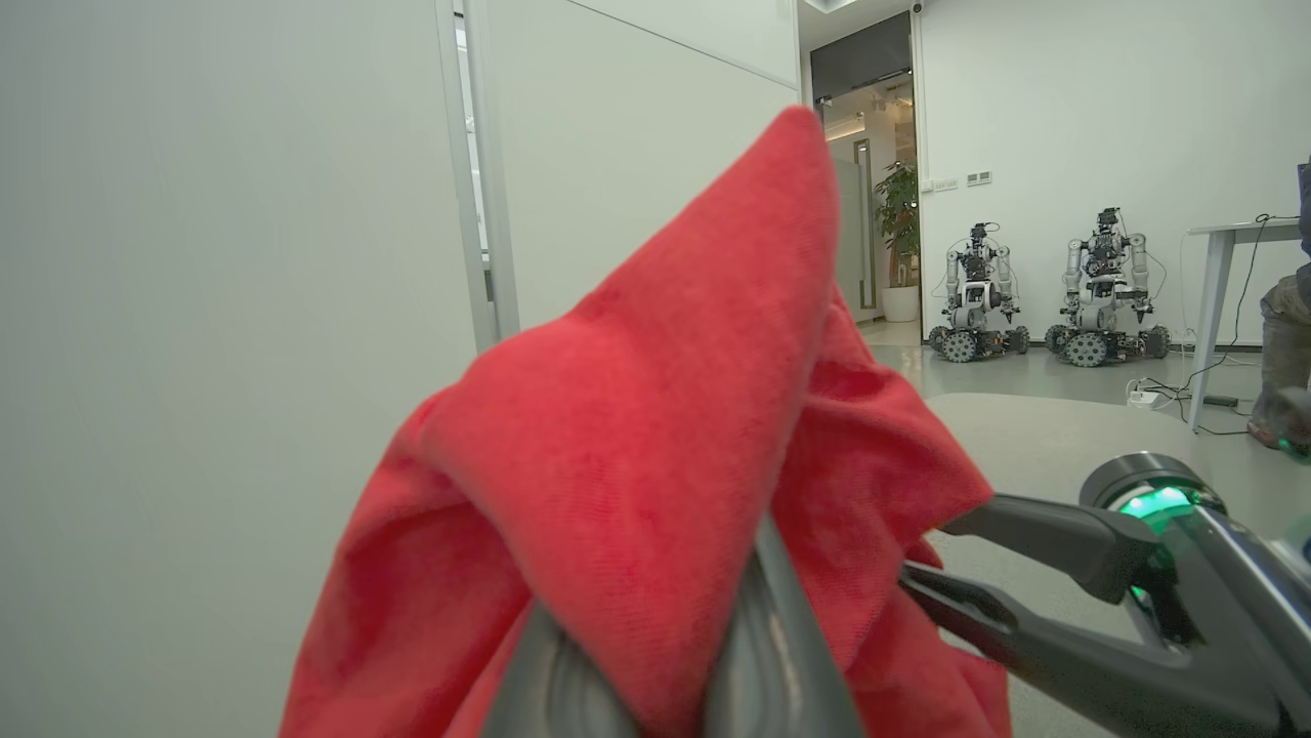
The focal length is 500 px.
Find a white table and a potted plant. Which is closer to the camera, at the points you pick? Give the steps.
White table: pixel (1215, 281), depth ≈ 175.0 cm
Potted plant: pixel (902, 206), depth ≈ 448.8 cm
Compare the depths: 175.0 < 448.8
Closer: white table
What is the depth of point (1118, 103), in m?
2.893
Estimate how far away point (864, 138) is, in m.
4.726
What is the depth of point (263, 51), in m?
0.617
